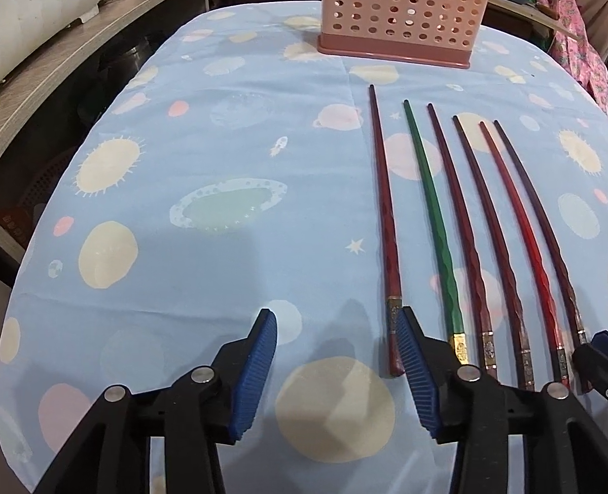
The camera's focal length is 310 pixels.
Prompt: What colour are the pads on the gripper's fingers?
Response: Dark blue

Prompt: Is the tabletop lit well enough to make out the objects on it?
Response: Yes, the tabletop is lit well enough to see the objects clearly.

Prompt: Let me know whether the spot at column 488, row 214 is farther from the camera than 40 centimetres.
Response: no

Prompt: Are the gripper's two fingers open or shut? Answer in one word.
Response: Open

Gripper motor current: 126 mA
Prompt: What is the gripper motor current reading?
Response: 126 mA

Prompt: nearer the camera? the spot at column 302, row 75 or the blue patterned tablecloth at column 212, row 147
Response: the blue patterned tablecloth at column 212, row 147

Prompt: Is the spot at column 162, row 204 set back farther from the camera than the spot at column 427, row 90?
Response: no

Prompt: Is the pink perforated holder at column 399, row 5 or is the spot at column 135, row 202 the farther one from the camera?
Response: the pink perforated holder at column 399, row 5

